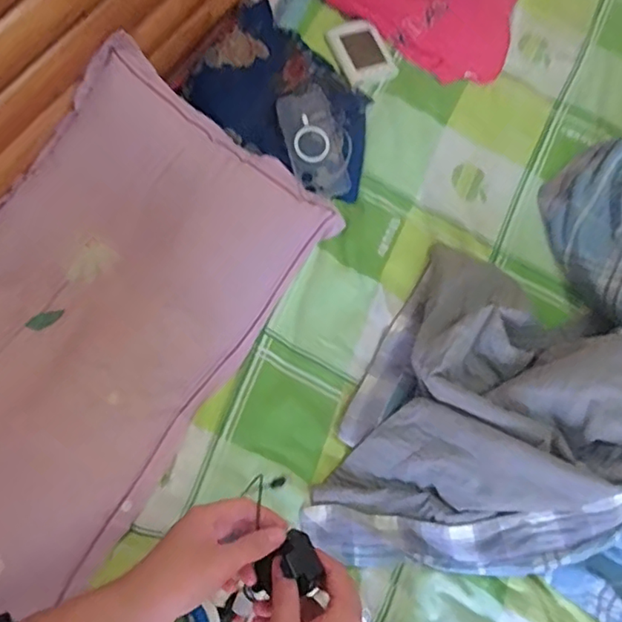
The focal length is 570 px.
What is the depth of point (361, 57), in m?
0.96
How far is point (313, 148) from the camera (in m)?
0.89
